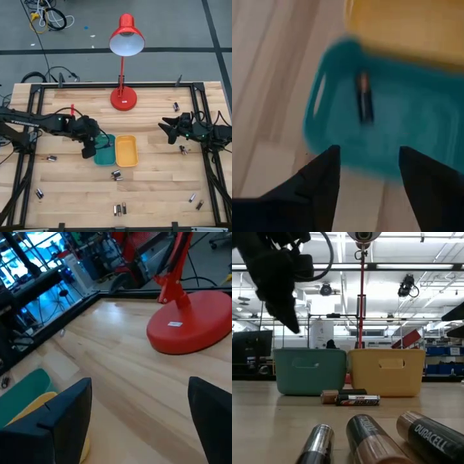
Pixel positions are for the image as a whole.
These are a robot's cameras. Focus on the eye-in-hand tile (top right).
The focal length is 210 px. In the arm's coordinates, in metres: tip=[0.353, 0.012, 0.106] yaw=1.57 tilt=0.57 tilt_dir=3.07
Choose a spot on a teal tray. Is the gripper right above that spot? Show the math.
Teal tray: at (358, 147)
Where the gripper would land: (356, 158)
Offset right in the picture ≈ 0.003 m
Offset up in the picture ≈ 0.011 m
Picture right, in the arm's axes = (cos(yaw), sin(yaw)) = (cos(1.57), sin(1.57)) = (0.001, 1.000)
Picture up, in the arm's axes = (-sin(yaw), cos(yaw)) = (-1.000, 0.001)
Move = offset right × picture right + offset up × picture up = 0.003 × (0.001, 1.000) + 0.011 × (-1.000, 0.001) = (-0.011, 0.003) m
Goal = tip + move = (0.353, 0.012) + (-0.011, 0.003) = (0.342, 0.015) m
Length of the move = √((-0.011)² + 0.003²) = 0.011 m
Lined up (within 0.02 m)? 0.011 < 0.02, so yes
